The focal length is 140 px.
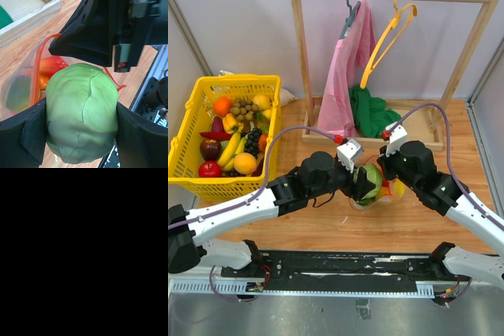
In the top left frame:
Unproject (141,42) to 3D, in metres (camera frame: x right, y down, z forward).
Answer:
(0.043, -0.032, 0.103)

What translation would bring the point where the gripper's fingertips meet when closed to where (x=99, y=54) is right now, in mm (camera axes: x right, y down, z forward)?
(20, -53, 8)

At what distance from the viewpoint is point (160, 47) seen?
601mm

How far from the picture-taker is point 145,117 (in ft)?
1.43

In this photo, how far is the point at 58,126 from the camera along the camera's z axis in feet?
0.34

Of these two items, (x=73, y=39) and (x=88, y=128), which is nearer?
(x=88, y=128)

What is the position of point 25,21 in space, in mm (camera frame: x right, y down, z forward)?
(-173, -185, 398)

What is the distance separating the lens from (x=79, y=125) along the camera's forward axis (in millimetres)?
97

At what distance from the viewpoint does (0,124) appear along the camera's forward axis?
0.250ft

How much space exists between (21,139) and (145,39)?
0.10 metres

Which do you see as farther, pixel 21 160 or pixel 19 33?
pixel 19 33

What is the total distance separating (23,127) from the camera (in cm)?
7.6

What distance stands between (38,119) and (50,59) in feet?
0.67

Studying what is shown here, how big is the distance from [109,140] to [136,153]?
1.29 inches

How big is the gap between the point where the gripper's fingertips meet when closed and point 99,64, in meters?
0.05

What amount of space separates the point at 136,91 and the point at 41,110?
0.42m

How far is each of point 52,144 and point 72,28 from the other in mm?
107

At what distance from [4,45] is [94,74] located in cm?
38.5

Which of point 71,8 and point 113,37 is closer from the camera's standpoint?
point 113,37

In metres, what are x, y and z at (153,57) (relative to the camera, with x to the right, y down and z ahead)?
(0.284, -0.110, 0.562)

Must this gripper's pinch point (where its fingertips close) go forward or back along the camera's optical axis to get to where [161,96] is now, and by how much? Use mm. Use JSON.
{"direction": "forward", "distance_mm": 223}

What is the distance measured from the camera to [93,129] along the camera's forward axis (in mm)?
99

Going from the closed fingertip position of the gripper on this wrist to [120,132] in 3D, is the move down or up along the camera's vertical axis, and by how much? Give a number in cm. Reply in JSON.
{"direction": "down", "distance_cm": 1.9}

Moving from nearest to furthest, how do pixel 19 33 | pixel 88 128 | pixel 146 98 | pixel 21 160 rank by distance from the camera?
1. pixel 21 160
2. pixel 88 128
3. pixel 19 33
4. pixel 146 98

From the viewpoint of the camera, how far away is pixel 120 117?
11.2 centimetres

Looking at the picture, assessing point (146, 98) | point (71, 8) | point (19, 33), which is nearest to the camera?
point (19, 33)

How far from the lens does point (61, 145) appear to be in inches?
4.16
